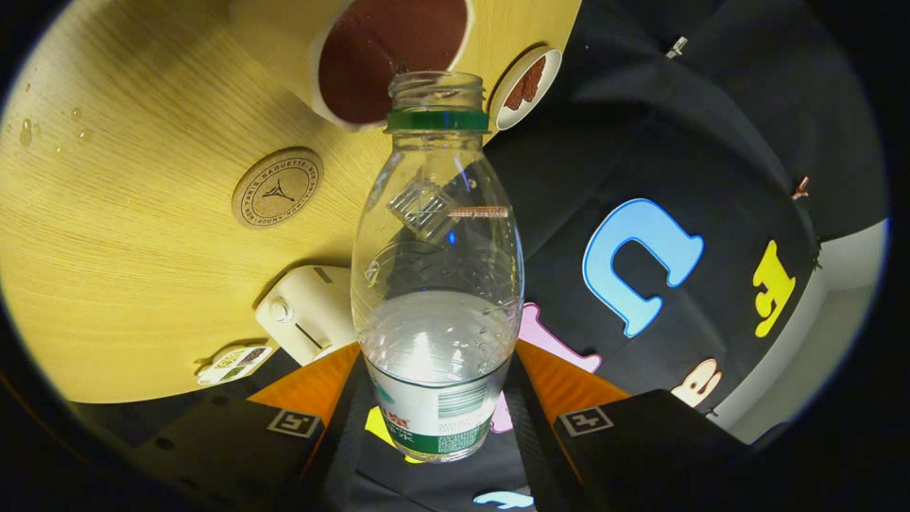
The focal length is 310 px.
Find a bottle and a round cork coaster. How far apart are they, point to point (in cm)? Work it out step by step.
Bottle: pixel (438, 271), depth ≈ 8.8 cm
Round cork coaster: pixel (279, 184), depth ≈ 24.7 cm
Offset across the image ≈ 15.1 cm
Depth offset = 24.7 − 8.8 = 15.9 cm
Straight-line distance = √(offset across the image² + depth offset²) = √(15.1² + 15.9²) = 21.9 cm
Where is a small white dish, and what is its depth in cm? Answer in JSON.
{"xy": [502, 110], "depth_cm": 54.9}
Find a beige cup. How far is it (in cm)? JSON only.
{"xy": [321, 35], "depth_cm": 7.7}
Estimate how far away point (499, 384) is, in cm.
10.3
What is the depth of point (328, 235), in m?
0.380
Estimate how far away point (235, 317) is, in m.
0.314
